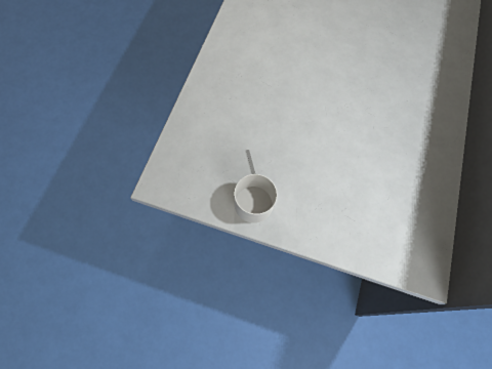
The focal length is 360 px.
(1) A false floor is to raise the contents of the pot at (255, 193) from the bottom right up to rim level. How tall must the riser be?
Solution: 81 mm.
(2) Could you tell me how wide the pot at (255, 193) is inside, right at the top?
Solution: 105 mm.
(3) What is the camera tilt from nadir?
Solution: 22 degrees.
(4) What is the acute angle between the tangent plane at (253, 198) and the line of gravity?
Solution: 90 degrees.
